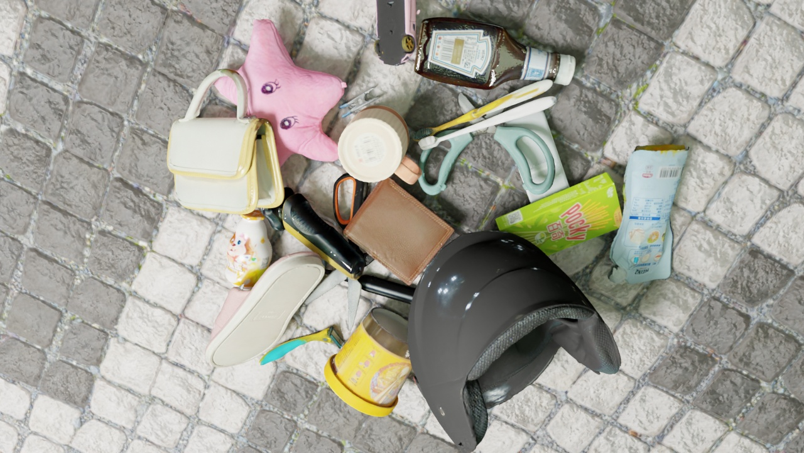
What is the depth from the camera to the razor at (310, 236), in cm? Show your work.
Edges: (281, 205), (358, 278)
Real span across the line of sight ≈ 14.4 cm
Span in the image = √((358 - 281)² + (278 - 205)²) = 106 px
Focal length ≈ 580 px
Depth = focal length · real span / span in the image = 580 · 14.4 / 106 = 78.8 cm
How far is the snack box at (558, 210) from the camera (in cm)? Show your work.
Edges: (501, 231), (615, 183)
Real span across the line of sight ≈ 16.5 cm
Span in the image = √((615 - 501)² + (231 - 183)²) = 124 px
Depth = focal length · real span / span in the image = 580 · 16.5 / 124 = 77.2 cm
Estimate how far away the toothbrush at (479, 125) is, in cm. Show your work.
Edges: (419, 145), (556, 99)
Real span across the line of sight ≈ 18.3 cm
Span in the image = √((556 - 419)² + (145 - 99)²) = 145 px
Depth = focal length · real span / span in the image = 580 · 18.3 / 145 = 73.2 cm
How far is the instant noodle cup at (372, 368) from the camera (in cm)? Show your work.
Edges: (406, 320), (339, 398)
Real span across the line of sight ≈ 14.8 cm
Span in the image = √((406 - 339)² + (398 - 320)²) = 103 px
Depth = focal length · real span / span in the image = 580 · 14.8 / 103 = 83.3 cm
